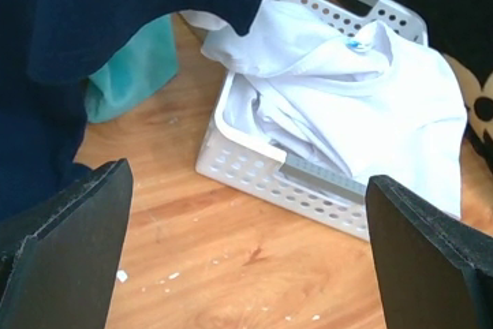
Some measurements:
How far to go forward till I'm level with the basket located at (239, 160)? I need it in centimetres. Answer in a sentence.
Moving straight along its axis, the tool tip reaches the level of the basket located at (239, 160) after 17.5 cm.

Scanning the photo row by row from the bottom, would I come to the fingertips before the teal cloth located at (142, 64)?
Yes.

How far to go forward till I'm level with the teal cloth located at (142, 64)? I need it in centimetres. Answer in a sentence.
Moving straight along its axis, the tool tip reaches the level of the teal cloth located at (142, 64) after 28.6 cm.

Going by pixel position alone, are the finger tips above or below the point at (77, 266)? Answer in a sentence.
In the picture, the finger tips are above the point at (77, 266).

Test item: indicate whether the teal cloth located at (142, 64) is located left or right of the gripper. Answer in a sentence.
The teal cloth located at (142, 64) is positioned to the gripper's left.

